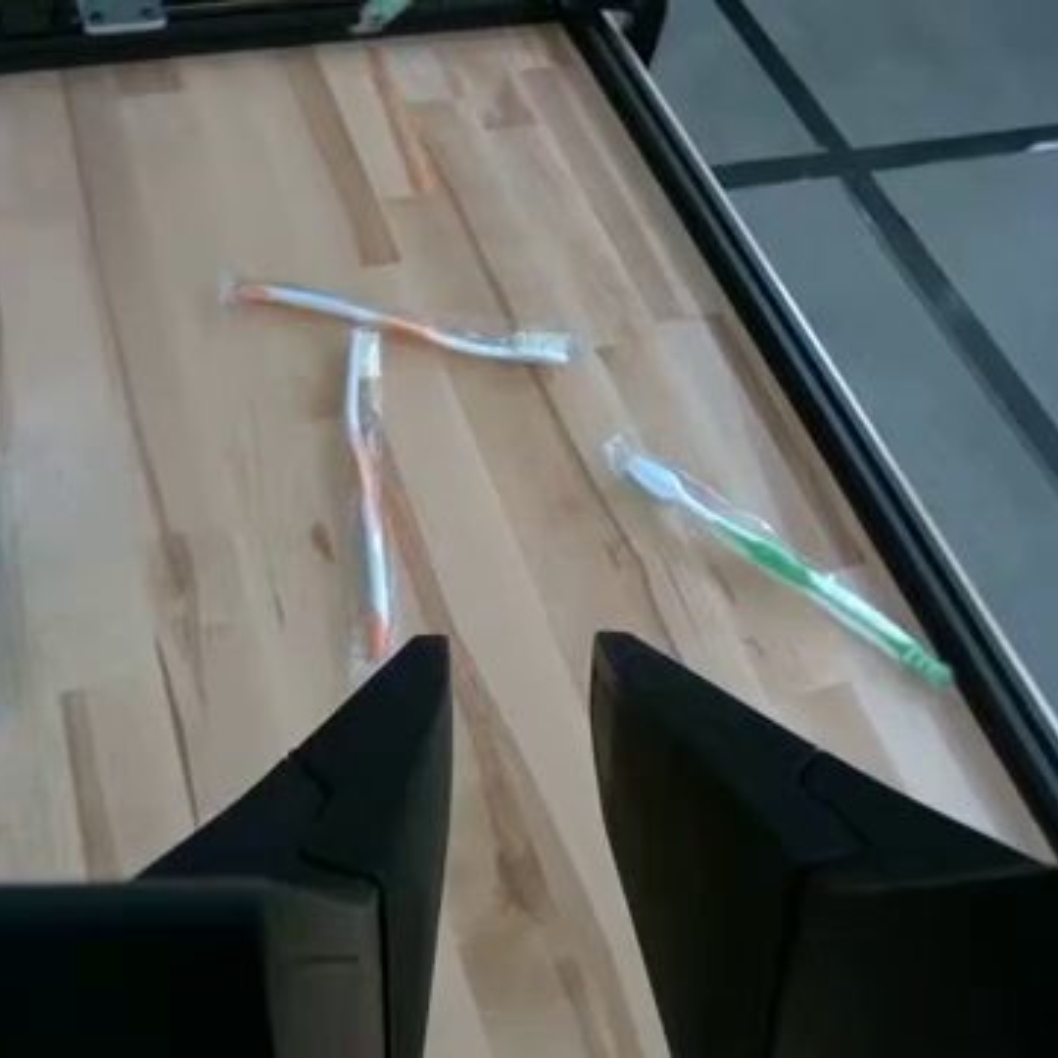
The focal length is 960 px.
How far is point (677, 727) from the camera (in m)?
0.085
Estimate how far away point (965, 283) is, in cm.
185.1
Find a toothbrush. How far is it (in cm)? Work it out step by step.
Position in the image: (665, 483)
Edge pixels: (610, 444), (949, 672)
Apparent size = √((949 - 610)² + (672 - 444)²) = 409 px
Real size ≈ 19.8 cm
Depth = focal length · real size / apparent size = 960 · 19.8 / 409 = 46.5 cm
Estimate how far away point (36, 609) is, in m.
0.426
